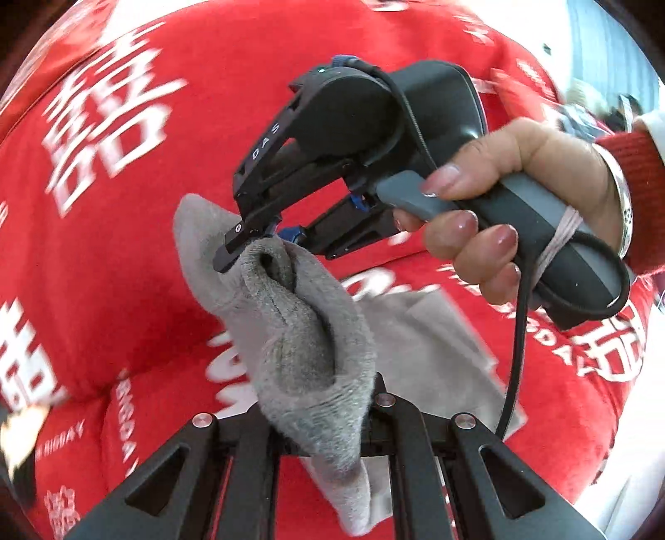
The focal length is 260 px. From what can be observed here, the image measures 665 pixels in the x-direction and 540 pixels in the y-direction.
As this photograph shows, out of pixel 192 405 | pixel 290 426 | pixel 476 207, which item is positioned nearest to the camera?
pixel 290 426

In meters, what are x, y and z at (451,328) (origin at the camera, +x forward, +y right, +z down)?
(0.325, 0.162, 0.063)

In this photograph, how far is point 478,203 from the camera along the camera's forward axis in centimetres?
8.5

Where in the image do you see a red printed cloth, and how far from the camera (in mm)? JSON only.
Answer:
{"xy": [125, 257], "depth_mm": 237}

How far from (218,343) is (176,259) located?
0.513ft

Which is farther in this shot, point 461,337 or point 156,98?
point 461,337

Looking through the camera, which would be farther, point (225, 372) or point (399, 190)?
point (225, 372)

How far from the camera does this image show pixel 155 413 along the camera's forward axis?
0.294 metres

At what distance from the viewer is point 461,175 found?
76 millimetres

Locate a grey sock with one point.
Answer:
(307, 332)

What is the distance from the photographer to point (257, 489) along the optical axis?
0.145 ft

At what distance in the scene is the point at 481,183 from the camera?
77mm

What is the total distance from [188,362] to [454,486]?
1.339ft

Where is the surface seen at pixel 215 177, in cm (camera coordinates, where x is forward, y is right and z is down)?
(25.3, -13.3, -11.8)

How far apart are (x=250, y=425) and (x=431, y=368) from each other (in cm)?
27.3

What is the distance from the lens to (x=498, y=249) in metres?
0.080

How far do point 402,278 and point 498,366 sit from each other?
0.711ft

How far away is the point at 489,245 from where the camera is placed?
82 millimetres

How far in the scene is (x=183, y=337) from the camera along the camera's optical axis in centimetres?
32.3
